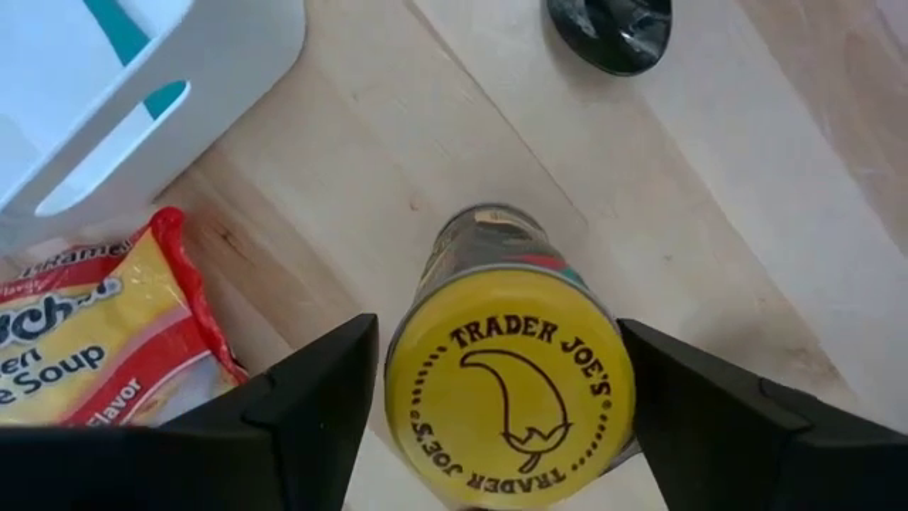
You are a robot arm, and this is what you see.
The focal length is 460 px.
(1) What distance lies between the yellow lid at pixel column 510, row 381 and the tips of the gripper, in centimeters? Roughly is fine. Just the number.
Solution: 3
